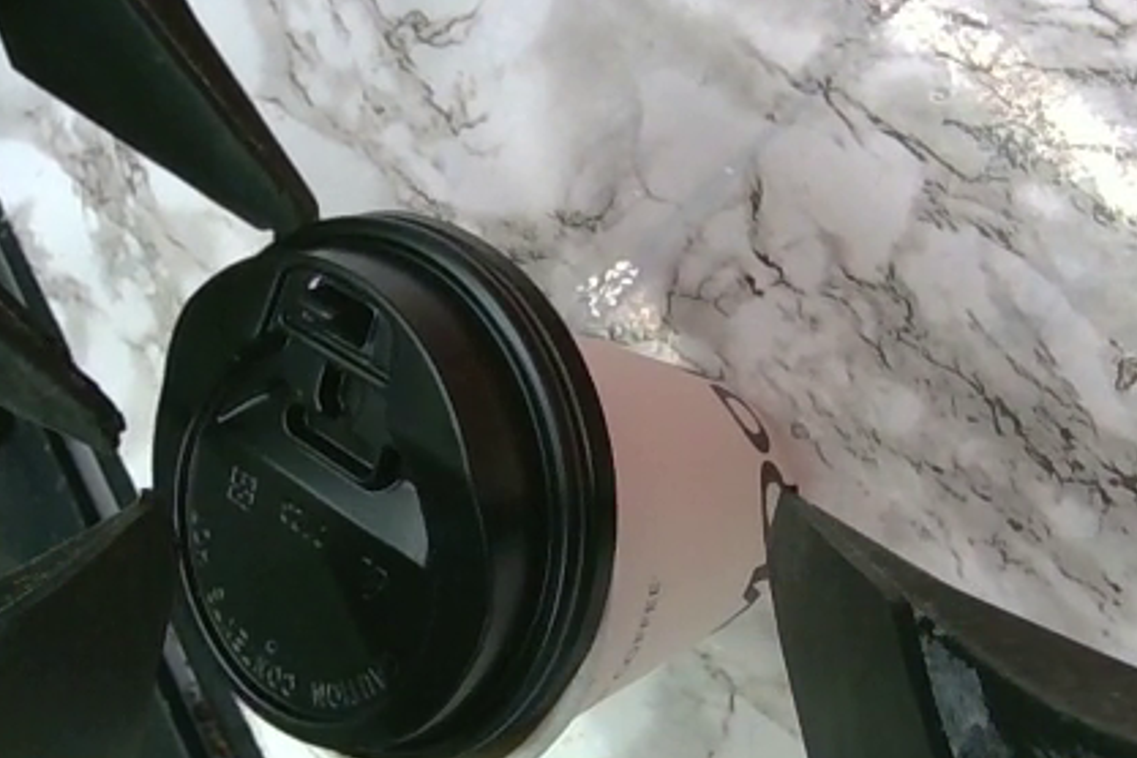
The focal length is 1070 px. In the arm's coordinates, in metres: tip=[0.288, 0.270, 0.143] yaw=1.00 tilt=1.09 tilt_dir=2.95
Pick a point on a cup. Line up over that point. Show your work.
Cup: pixel (459, 513)
Where the gripper would land: (468, 531)
Offset right in the picture ~ 0.001 m
Offset up in the picture ~ 0.003 m
Picture right, in the arm's axes = (cos(yaw), sin(yaw)) = (cos(1.00), sin(1.00)) = (0.540, 0.841)
Picture up, in the arm's axes = (-sin(yaw), cos(yaw)) = (-0.841, 0.540)
Move = offset right * picture right + offset up * picture up = 0.001 * (0.540, 0.841) + 0.003 * (-0.841, 0.540) = (-0.002, 0.002) m
Target = tip + move = (0.288, 0.270) + (-0.002, 0.002) = (0.286, 0.272) m
Distance to move = sqrt((-0.002)**2 + 0.002**2) = 0.003 m
Lined up to begin with (within 0.02 m)? 0.003 < 0.02, so yes
